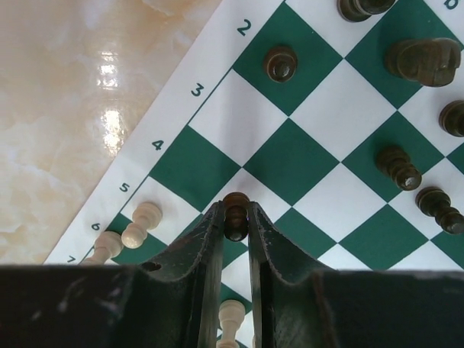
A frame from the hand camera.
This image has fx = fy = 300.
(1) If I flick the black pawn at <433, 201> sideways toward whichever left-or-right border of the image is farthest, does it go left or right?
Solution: left
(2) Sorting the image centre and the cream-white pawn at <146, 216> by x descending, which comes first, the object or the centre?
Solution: the centre
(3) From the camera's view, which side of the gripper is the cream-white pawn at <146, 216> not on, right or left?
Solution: right
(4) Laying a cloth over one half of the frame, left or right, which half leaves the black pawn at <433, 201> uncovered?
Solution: left
